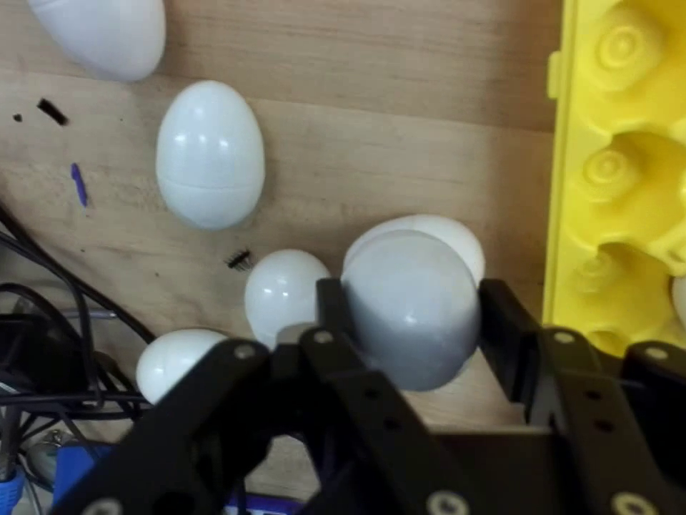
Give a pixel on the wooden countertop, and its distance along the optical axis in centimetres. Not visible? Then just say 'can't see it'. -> (415, 160), 23 centimetres
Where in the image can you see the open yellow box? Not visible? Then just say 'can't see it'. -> (560, 229)
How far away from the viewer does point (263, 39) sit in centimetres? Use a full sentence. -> The z-distance from the camera to point (263, 39) is 21 centimetres.
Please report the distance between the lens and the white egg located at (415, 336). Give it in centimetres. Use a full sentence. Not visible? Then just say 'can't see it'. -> The scene depth at the white egg located at (415, 336) is 14 centimetres.
